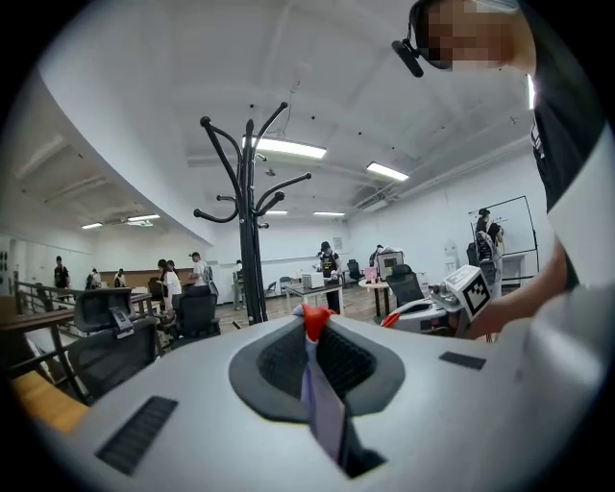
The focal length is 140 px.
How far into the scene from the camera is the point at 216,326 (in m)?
1.487

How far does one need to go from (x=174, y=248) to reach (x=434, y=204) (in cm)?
826.6

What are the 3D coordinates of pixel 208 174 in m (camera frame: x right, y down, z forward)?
(-2.328, -1.687, 2.791)

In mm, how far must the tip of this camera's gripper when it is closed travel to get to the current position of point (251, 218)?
327

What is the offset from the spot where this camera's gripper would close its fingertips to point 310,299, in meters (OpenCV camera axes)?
(0.098, 1.692, 4.477)

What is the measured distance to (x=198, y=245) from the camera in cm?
438.6

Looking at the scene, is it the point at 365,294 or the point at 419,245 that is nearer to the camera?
the point at 419,245

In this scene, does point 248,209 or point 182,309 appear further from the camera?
point 182,309

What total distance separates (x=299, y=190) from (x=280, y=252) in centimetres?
244.2

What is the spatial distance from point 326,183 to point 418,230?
120.20 inches

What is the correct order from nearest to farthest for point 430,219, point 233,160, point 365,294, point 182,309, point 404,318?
point 404,318 < point 182,309 < point 233,160 < point 430,219 < point 365,294

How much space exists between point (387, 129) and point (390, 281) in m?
3.010

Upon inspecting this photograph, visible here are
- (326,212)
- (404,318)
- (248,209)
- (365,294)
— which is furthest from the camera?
(326,212)

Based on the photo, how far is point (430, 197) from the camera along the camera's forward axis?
3.210m

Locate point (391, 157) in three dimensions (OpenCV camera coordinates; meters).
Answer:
(2.169, -2.312, 3.086)

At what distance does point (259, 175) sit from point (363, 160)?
104.26 inches

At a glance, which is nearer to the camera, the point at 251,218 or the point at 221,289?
the point at 251,218

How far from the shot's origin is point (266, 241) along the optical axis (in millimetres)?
5354

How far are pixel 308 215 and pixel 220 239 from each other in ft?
11.688

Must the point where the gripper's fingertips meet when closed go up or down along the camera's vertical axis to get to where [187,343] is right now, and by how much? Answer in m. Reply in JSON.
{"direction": "down", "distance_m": 1.006}

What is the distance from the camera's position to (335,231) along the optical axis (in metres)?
6.497

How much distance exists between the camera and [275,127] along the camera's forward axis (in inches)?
85.13

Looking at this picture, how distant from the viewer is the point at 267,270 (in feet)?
17.318

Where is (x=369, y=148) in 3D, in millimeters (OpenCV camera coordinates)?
(1445, -2293, 2855)

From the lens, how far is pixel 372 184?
157.35 inches

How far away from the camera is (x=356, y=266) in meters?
6.000

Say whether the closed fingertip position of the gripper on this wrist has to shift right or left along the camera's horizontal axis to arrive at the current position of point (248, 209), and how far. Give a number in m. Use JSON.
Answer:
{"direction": "left", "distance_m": 0.163}
